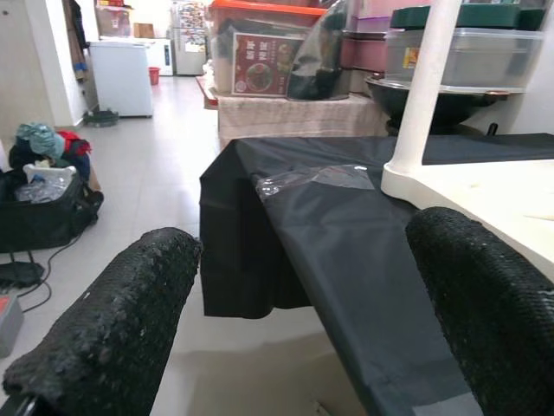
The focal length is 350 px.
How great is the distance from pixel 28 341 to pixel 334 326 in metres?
1.259

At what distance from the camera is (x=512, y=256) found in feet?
0.239

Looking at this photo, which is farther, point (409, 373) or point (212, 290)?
point (212, 290)

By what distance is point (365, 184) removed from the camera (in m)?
0.514

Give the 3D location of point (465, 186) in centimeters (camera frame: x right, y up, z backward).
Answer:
(22.6, 2.9, -44.7)

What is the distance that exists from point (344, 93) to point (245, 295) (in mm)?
856

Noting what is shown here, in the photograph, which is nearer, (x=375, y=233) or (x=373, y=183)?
(x=375, y=233)

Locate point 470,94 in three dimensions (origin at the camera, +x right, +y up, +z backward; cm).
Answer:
(47.2, 29.2, -91.0)

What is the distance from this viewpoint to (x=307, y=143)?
0.686 m

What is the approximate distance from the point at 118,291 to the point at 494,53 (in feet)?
3.505

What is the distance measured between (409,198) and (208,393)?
0.815 meters

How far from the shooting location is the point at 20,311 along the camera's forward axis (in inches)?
47.29

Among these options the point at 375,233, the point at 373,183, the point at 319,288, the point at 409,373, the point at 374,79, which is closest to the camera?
the point at 409,373

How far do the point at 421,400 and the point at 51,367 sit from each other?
221 mm

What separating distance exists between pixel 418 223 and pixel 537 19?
110.9cm

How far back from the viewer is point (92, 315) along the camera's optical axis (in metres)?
0.061

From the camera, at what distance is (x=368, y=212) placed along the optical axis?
43.4cm

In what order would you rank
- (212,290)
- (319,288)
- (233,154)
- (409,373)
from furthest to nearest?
(212,290)
(233,154)
(319,288)
(409,373)

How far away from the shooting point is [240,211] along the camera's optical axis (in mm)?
761

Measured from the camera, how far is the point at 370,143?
2.344ft

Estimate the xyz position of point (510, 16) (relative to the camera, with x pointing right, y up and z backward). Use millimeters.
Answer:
(545, 469, -874)

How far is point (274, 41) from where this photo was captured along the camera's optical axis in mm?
1140

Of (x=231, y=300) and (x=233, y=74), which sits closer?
(x=231, y=300)
